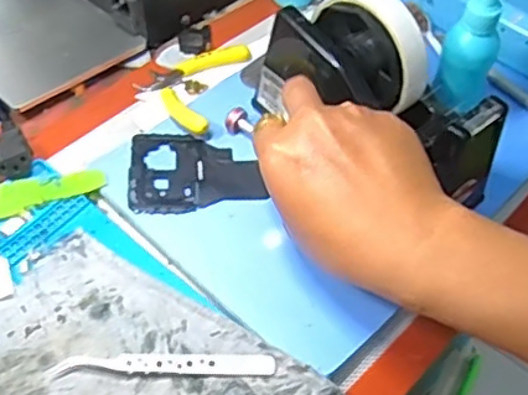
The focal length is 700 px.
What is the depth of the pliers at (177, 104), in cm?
50.9
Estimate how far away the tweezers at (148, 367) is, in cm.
38.0
